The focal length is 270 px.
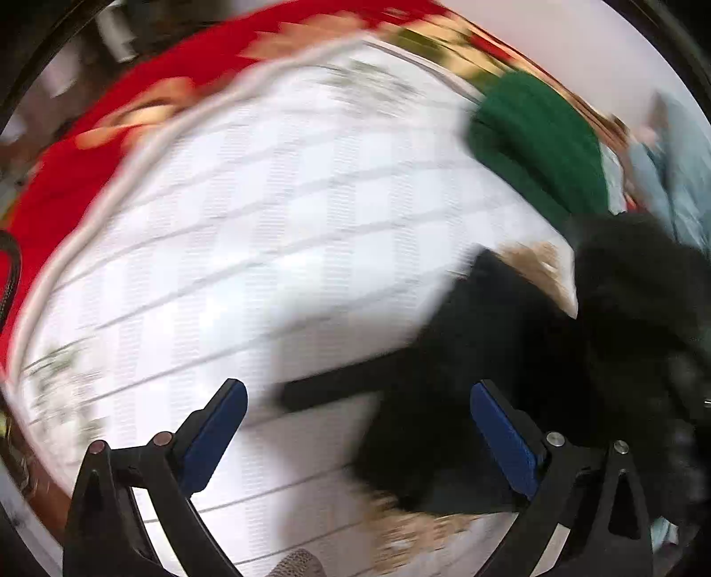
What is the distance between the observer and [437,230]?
0.762ft

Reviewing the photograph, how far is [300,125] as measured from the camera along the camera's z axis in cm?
22.6

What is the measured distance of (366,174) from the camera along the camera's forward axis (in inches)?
8.95

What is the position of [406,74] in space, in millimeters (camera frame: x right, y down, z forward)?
(74, -328, 287)

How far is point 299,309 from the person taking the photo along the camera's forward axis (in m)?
0.191

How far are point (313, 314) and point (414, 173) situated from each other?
0.166 m

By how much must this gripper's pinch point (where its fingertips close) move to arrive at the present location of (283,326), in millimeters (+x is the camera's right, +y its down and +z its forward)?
(-50, -17, 56)

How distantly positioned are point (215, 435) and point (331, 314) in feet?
0.418

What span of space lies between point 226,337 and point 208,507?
135 millimetres

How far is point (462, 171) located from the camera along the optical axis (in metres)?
0.255

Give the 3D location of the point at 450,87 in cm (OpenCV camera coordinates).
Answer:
(14.8, -32.9, 30.4)

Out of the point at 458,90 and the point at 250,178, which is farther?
the point at 458,90

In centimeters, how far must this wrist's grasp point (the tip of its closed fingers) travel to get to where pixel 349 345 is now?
6.3

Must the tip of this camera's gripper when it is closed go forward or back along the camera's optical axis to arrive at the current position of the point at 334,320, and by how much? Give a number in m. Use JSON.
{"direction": "forward", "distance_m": 0.065}

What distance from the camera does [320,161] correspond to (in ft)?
0.724

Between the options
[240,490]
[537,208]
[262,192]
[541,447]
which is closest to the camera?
[541,447]

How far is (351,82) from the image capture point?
0.845 feet

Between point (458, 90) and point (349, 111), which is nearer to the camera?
point (349, 111)

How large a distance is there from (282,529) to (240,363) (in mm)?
134

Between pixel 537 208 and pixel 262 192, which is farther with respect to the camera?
pixel 537 208

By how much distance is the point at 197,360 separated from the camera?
6.60 inches

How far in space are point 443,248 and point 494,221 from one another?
0.081 metres

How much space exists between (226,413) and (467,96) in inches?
18.87

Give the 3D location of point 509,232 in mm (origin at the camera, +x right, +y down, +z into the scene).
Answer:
(165, -73, 252)

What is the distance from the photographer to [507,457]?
7.0cm

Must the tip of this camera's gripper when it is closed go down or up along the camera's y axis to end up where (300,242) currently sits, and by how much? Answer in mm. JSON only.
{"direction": "up", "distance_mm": 80}

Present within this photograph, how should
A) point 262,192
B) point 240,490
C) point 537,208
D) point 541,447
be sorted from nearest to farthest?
point 541,447 < point 240,490 < point 262,192 < point 537,208
